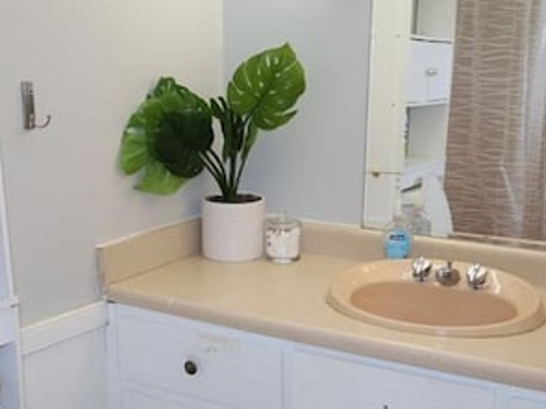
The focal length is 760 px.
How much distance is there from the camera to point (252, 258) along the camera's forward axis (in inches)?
81.1

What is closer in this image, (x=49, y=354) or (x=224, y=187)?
(x=49, y=354)

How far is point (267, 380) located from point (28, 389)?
0.53 metres

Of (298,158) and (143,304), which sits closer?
(143,304)

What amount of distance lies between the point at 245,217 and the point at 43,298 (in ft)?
1.90

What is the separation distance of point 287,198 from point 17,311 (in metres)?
0.84

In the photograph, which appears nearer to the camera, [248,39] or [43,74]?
[43,74]

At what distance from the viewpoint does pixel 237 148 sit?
203 centimetres

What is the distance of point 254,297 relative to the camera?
5.79ft

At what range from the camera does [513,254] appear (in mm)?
1852

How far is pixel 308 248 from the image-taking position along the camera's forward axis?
2136 millimetres

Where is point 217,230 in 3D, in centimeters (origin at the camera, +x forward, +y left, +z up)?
(204, 15, -7)

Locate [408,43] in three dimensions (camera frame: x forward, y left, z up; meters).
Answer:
(1.92, -0.34, 0.40)

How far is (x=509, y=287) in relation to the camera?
5.65 ft

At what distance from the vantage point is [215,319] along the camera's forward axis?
168 cm

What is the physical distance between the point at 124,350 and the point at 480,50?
1.13 metres

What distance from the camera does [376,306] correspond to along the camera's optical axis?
6.00ft

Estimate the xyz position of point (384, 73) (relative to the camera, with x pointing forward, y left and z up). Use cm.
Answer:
(197, -28, 33)

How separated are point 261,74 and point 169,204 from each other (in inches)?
16.9

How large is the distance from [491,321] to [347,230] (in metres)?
0.50

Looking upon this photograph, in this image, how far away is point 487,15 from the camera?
1826mm
